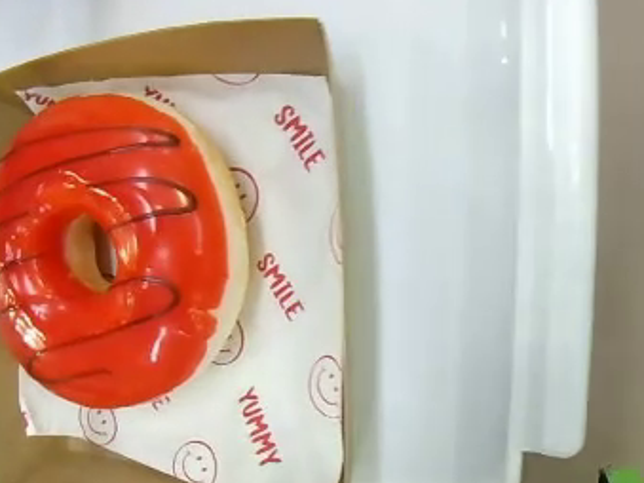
depth of pixel (196, 288)
Tell me briefly.
Approximately 18.0 centimetres.
depth of pixel (466, 430)
Tell me briefly.
18.3 centimetres.
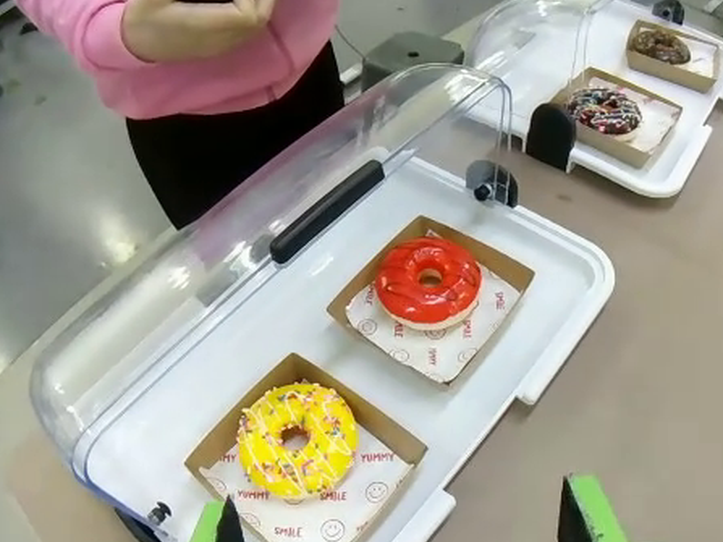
depth of pixel (110, 20)
Tell me briefly.
Approximately 44.8 centimetres.
depth of pixel (657, 371)
Tell me briefly.
47.0 centimetres.
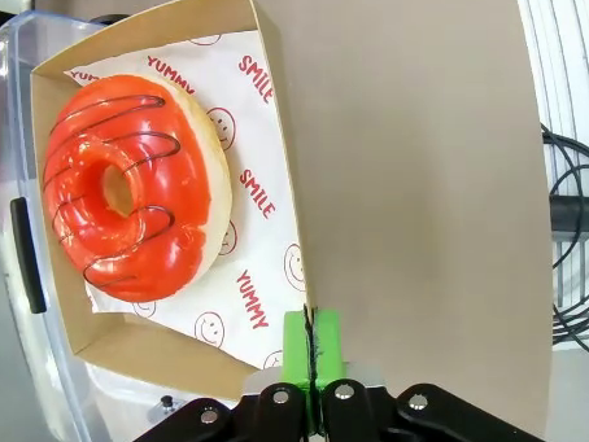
depth of pixel (18, 440)
Tell me briefly.
Approximately 219.3 centimetres.
depth of pixel (437, 215)
Tell me briefly.
40.8 centimetres.
